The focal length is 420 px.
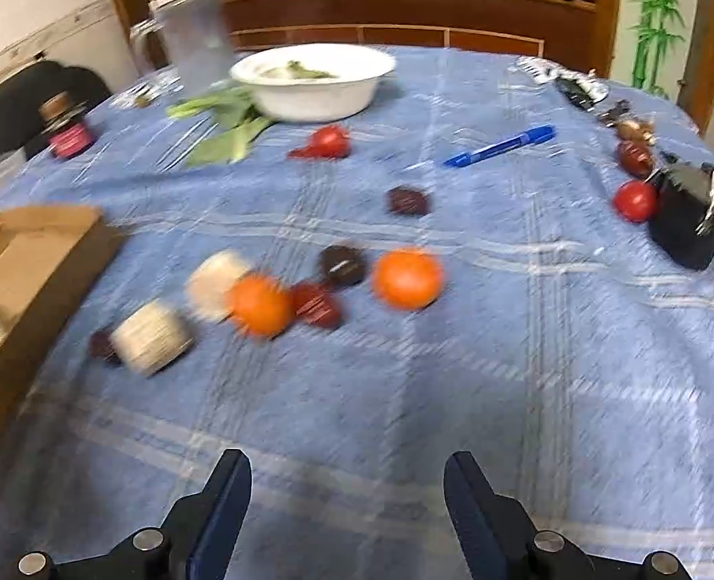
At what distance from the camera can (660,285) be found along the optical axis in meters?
0.207

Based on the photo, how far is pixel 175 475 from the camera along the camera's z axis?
6.43 inches

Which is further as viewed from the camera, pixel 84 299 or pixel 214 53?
pixel 214 53

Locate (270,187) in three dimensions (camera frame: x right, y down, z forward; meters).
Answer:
(-0.065, -0.079, 0.305)

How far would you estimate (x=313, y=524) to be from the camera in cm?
14.6

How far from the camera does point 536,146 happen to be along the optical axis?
1.060 feet

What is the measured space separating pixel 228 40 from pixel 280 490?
1.575 feet

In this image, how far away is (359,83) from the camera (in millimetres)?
337

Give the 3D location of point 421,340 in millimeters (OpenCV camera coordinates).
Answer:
(32, 25, 202)

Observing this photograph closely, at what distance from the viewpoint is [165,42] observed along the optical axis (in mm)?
398

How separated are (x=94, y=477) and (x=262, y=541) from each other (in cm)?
9.7

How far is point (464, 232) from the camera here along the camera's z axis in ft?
0.827

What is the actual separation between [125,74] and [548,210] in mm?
1663

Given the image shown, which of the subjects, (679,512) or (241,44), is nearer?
(679,512)

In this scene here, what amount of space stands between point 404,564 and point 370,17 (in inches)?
39.12

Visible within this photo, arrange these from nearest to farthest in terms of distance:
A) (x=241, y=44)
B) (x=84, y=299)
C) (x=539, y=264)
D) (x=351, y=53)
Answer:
(x=539, y=264) < (x=84, y=299) < (x=351, y=53) < (x=241, y=44)

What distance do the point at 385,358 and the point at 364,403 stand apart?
0.085ft

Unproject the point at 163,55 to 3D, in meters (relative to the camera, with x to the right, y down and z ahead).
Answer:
(-0.729, -0.947, 1.316)

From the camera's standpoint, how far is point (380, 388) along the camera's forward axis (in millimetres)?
186

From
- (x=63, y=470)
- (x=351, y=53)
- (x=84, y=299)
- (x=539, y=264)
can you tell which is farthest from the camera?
(x=351, y=53)

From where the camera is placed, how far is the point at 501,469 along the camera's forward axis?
0.154 metres

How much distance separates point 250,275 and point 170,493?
113mm
